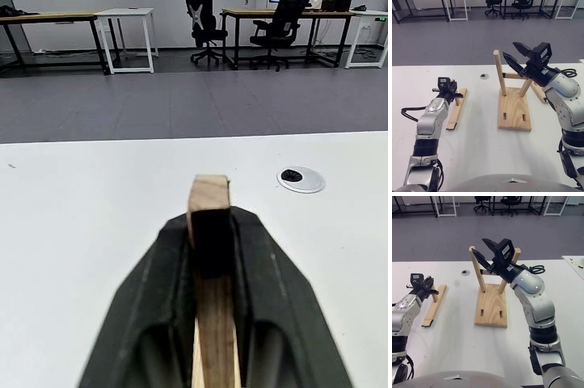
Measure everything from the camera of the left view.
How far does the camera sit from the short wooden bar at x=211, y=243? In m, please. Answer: around 0.072 metres
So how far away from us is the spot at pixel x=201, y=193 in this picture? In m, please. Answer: around 0.079 metres
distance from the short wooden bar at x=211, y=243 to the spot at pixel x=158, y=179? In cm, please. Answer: around 23.5 centimetres
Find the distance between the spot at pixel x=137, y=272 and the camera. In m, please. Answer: around 0.063 metres
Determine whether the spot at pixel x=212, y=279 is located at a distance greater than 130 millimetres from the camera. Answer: no
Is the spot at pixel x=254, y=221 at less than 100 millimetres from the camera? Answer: yes
